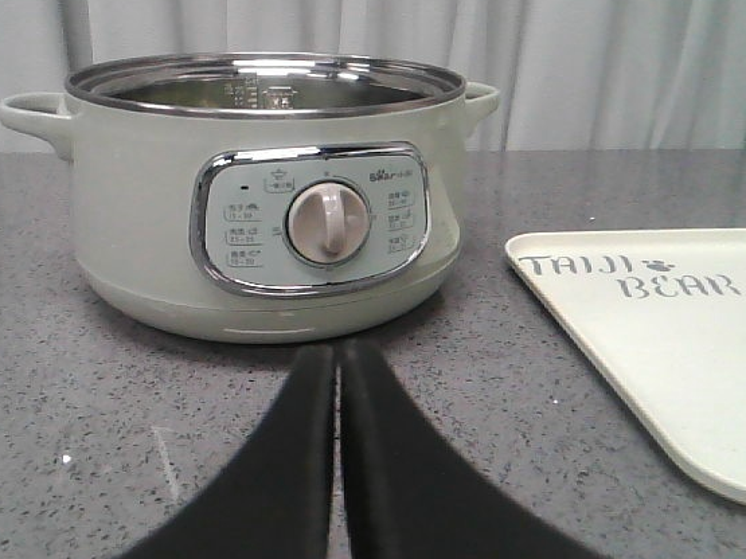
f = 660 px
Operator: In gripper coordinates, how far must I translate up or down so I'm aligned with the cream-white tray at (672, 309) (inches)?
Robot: It's 5.0 in down in the gripper's frame.
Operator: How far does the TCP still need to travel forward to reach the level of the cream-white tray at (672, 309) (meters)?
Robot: 0.254 m forward.
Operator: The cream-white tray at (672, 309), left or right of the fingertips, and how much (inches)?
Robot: 8.3 in to the right, more or less.
